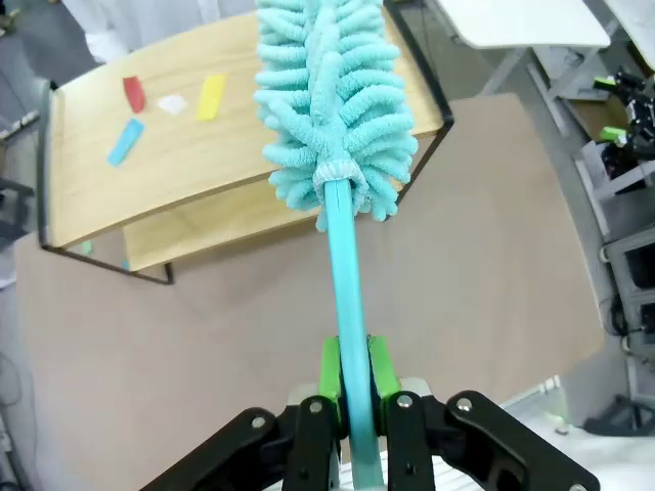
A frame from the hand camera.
* **distance camera to the point at (293, 151):** 5.0 inches
* **the point at (578, 285) distance to camera:** 25.8 inches
* **foreground pick, the point at (531, 213) vs the point at (571, 203):** the point at (531, 213)
* **larger camera distance the point at (512, 226) or the point at (258, 442):** the point at (512, 226)
* **the point at (583, 107) z-depth:** 66.7 inches
* **the point at (583, 107) to the point at (571, 203) dist:** 24.8 inches
